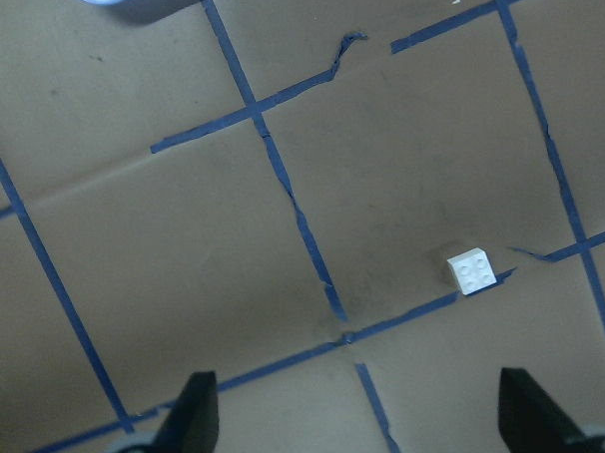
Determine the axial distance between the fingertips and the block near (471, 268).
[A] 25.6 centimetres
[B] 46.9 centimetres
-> A
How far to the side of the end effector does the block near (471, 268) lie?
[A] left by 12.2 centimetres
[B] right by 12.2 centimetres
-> B
